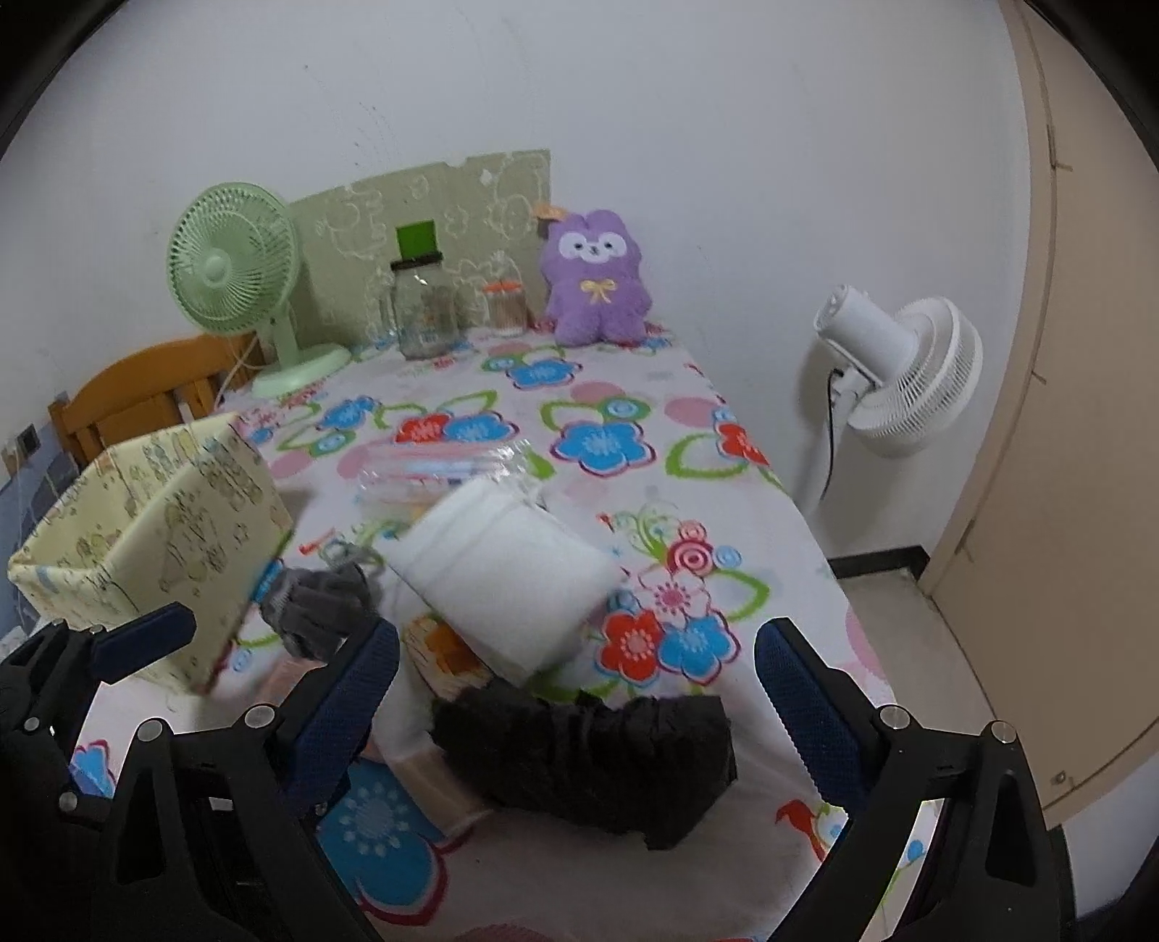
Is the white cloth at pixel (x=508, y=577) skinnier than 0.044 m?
No.
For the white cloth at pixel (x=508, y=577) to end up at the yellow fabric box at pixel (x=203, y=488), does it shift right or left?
Left.
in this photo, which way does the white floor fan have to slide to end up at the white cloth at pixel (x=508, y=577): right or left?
Left.
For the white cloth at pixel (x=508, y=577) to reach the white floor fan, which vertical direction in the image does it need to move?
Up.
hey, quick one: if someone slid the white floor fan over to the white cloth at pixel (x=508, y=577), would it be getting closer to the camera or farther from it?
Closer.
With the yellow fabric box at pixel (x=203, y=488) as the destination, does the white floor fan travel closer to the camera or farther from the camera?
Closer.
